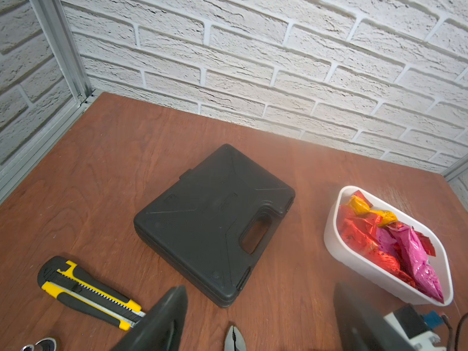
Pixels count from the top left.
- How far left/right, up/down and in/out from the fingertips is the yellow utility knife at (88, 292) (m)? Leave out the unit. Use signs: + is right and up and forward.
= [-0.238, -0.167, 0.116]
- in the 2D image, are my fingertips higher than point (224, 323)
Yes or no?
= Yes.
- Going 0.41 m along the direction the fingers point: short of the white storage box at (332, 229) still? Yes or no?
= No.
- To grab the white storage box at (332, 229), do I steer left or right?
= right
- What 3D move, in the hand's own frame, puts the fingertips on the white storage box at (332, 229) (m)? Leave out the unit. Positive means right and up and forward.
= [0.138, -0.171, 0.242]
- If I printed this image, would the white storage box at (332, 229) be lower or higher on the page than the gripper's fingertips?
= Higher.
